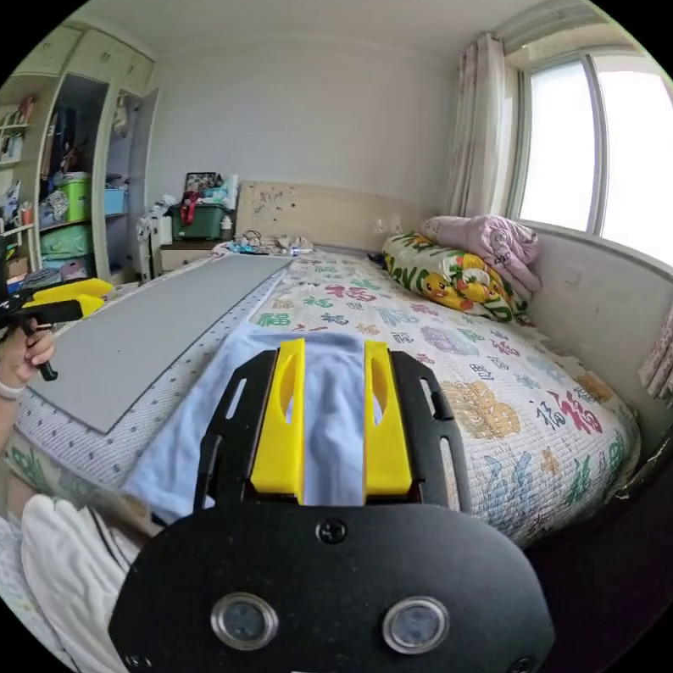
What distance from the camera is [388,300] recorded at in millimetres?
1190

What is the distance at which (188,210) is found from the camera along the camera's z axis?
206.5 cm

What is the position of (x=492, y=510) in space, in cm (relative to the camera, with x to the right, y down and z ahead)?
(26.4, 28.9, 28.4)

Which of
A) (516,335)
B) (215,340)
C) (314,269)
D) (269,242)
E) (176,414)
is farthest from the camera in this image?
(269,242)

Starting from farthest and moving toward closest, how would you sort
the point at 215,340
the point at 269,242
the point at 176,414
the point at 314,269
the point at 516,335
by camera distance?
1. the point at 269,242
2. the point at 314,269
3. the point at 516,335
4. the point at 215,340
5. the point at 176,414

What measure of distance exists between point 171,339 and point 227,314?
24.4 centimetres

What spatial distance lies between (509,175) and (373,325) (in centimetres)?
206.3

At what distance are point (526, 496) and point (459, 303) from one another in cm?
113.3

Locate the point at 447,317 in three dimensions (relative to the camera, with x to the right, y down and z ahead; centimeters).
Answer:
(55.2, -9.9, 111.9)

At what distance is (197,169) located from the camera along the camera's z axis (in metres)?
2.186

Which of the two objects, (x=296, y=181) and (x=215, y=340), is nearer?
(x=215, y=340)

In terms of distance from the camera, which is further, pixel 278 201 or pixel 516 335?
pixel 278 201

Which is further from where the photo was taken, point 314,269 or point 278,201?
point 278,201

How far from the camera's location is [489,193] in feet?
5.030

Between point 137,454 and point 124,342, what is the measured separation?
1.223 ft

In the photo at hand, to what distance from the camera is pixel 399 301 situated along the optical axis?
1.225 metres

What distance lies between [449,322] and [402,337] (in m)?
0.395

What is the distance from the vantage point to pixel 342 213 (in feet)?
8.401

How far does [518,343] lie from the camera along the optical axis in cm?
96.0

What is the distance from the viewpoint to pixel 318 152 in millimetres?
2261

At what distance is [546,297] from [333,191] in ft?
7.671

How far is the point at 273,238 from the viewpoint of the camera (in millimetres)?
2209

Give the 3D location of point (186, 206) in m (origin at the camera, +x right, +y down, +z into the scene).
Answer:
(-1.593, -1.401, 2.044)
